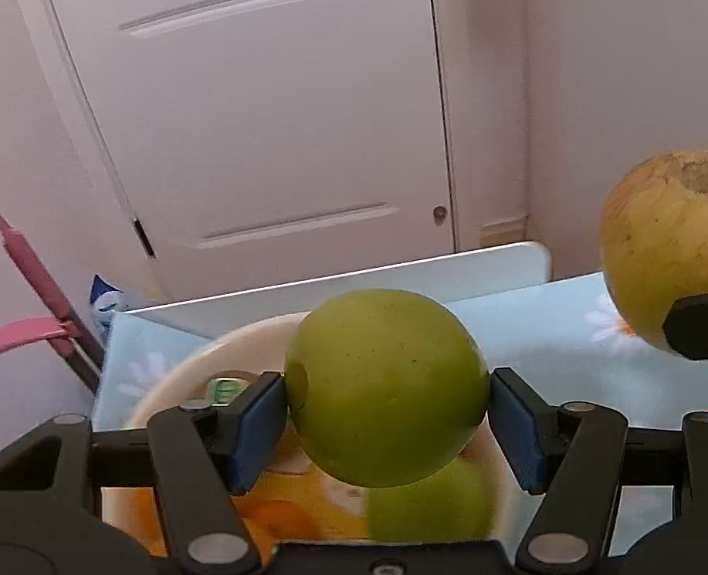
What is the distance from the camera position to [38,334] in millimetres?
478

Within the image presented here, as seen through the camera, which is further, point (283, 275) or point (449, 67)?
point (283, 275)

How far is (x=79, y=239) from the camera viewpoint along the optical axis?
1171 millimetres

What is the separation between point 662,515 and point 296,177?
3.829 ft

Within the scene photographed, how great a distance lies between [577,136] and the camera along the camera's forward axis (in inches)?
38.09

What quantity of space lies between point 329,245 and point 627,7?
0.952 metres

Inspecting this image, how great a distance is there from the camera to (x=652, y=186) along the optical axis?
5.97 inches

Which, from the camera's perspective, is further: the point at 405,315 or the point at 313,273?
the point at 313,273

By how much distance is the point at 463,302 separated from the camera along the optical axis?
0.360m

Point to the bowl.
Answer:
(179, 380)

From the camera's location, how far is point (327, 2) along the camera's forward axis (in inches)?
40.62

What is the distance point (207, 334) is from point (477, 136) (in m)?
1.049

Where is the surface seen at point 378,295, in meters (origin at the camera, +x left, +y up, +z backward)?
(-0.006, -0.002, -0.145)

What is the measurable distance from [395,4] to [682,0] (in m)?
0.651

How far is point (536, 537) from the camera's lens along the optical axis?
64mm

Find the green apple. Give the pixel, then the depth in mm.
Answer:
[387, 388], 128 mm

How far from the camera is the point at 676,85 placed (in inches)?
23.07

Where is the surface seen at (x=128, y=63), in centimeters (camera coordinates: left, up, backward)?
(47.8, 45.8, -107.5)

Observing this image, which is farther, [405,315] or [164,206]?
[164,206]
